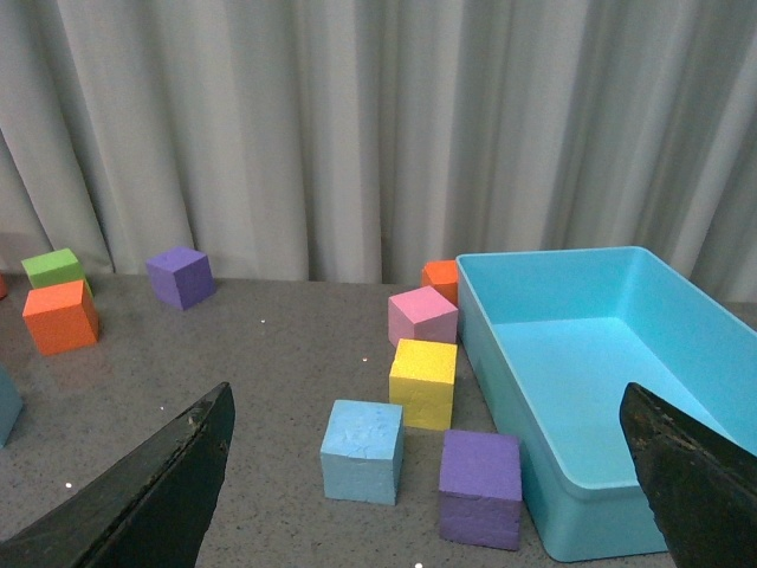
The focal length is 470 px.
**To put the light blue bin located at (597,521) at the image centre by sliding the object itself, should it move right or left?**
left

**Would the light blue bin located at (597,521) be cut away before the middle if you cropped the photo bit by bit from its left side?**
no

